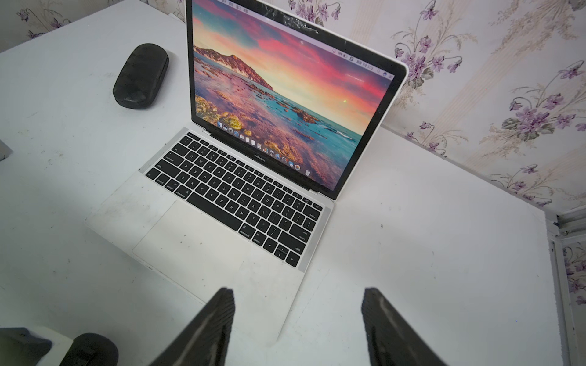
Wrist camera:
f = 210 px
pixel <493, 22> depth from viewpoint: 30.1 cm
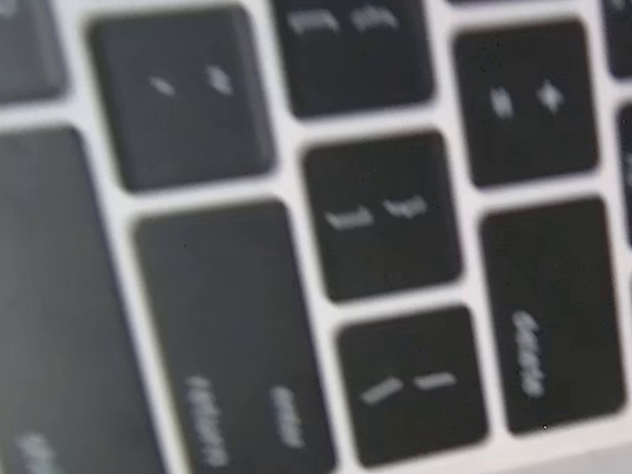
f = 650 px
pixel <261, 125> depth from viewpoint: 7.0 cm
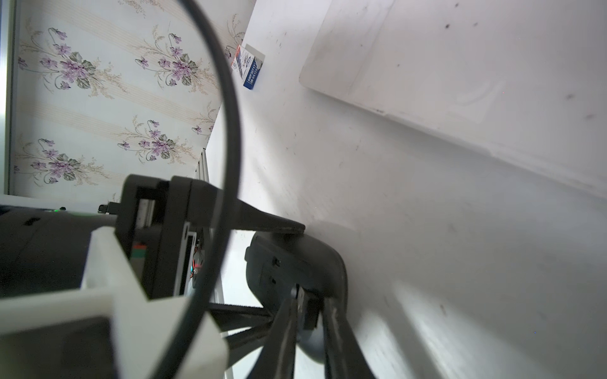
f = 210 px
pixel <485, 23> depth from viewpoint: 8.8 cm
